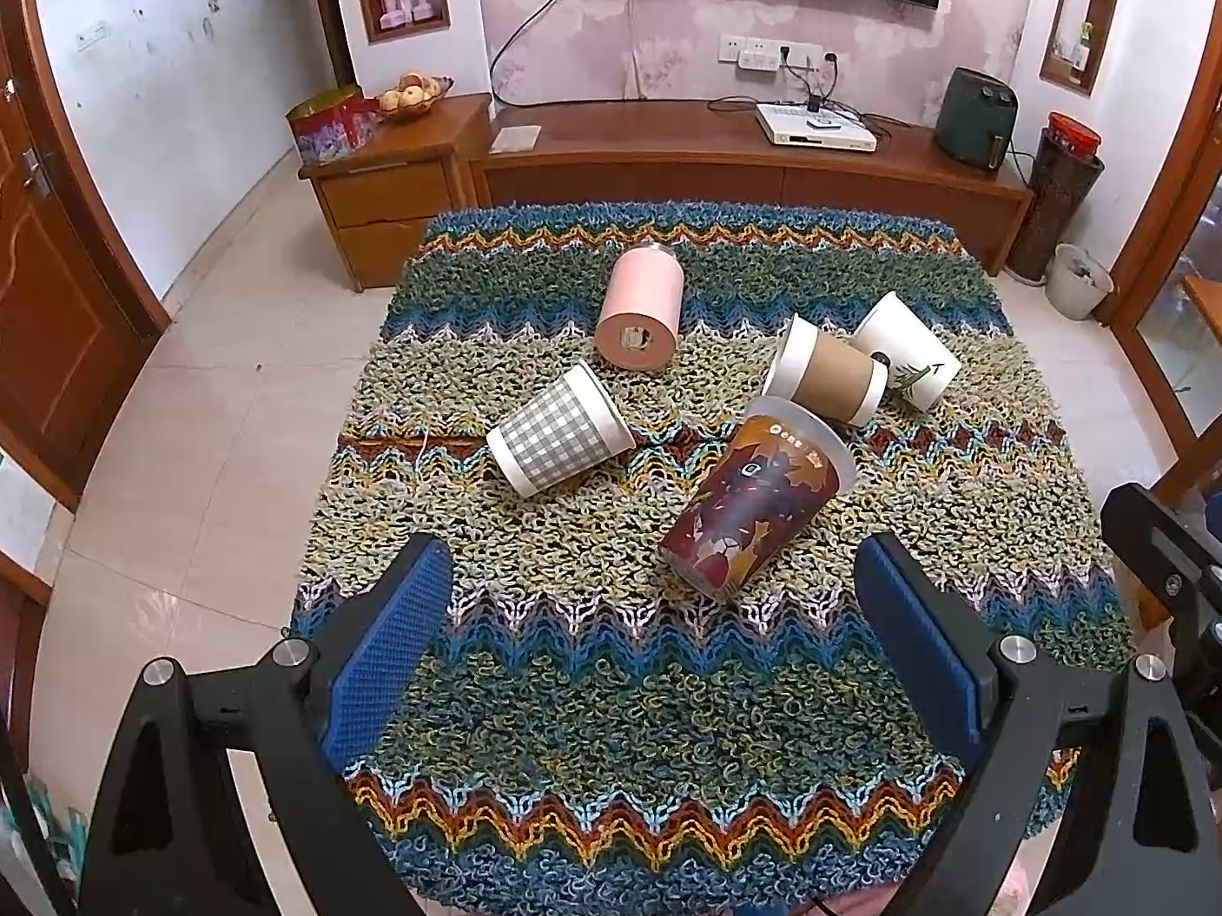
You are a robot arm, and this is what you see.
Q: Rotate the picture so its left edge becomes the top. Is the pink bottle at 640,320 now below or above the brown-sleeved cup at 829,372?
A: above
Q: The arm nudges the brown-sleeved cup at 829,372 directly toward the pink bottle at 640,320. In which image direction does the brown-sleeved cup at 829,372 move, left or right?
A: left
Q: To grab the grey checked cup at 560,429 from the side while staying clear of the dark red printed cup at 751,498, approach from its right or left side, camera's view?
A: left
